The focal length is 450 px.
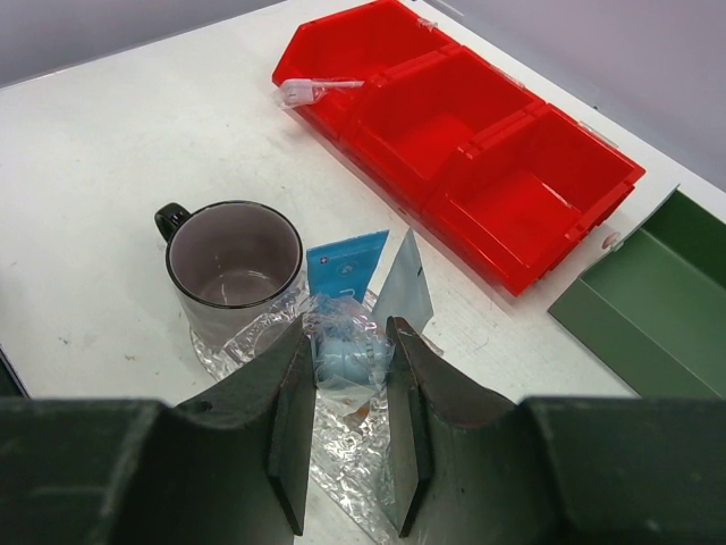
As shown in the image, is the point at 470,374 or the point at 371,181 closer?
the point at 470,374

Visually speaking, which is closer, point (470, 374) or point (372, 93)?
point (470, 374)

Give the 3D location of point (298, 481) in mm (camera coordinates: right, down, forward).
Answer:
(-13, 45, 94)

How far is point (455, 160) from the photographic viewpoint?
40.3cm

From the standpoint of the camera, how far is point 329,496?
0.997 feet

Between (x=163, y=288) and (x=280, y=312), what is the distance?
148 mm

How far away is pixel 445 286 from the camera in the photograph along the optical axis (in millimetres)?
413

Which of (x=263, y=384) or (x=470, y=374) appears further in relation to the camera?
(x=470, y=374)

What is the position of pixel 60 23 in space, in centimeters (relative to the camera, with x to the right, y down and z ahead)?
(-35.9, -29.6, 52.8)

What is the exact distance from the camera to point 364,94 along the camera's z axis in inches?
17.54

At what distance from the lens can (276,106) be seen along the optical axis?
525mm

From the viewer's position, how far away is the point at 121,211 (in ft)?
1.356

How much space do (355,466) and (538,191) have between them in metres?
0.352

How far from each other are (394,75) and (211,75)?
0.238 meters

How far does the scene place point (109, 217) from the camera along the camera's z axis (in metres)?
0.408

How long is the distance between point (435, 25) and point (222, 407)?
21.61 inches

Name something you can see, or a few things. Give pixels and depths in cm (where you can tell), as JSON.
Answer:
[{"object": "dark mug", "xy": [234, 259], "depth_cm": 36.3}, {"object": "toothbrush", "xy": [346, 361], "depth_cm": 12.5}, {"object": "grey sachet", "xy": [404, 287], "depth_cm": 22.1}, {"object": "blue sachet", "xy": [344, 263], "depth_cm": 24.0}, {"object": "clear bumpy tray", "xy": [351, 453]}]

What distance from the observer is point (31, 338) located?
0.337m
